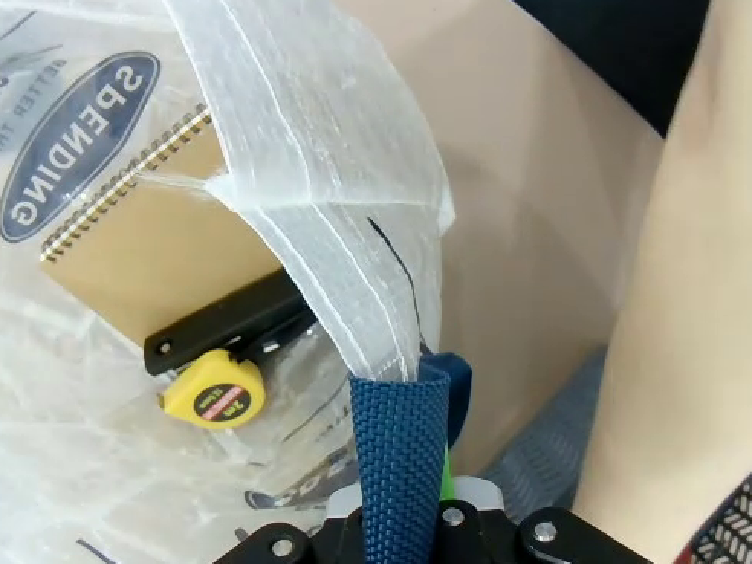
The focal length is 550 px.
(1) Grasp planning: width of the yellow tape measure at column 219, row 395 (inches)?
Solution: 2.4 inches
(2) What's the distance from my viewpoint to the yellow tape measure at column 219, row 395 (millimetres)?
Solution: 369 millimetres
